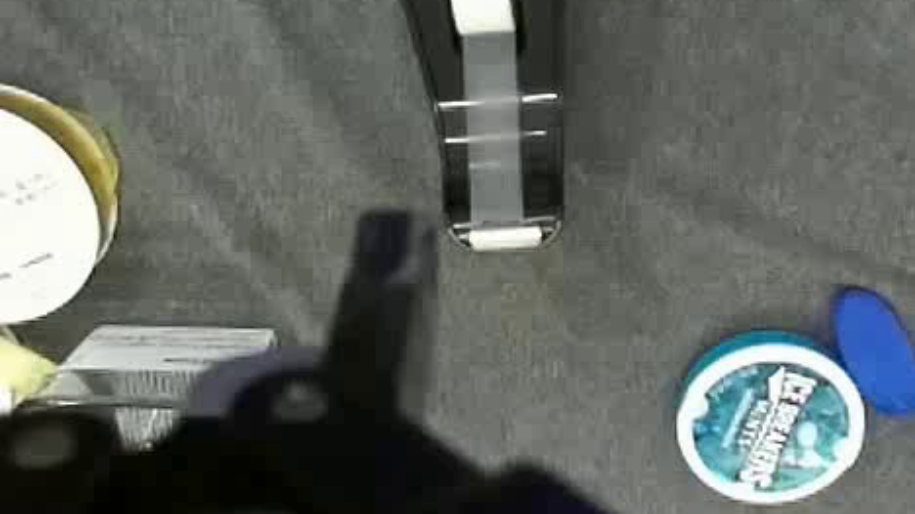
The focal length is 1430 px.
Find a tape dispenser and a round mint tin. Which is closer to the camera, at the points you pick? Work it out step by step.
Tape dispenser: at (487, 34), depth ≈ 51.0 cm
Round mint tin: at (775, 417), depth ≈ 60.0 cm
Comparison: 51.0 < 60.0
Closer: tape dispenser
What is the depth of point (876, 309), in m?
0.595
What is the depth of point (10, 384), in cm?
60.4
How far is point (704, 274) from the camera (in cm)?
59.6
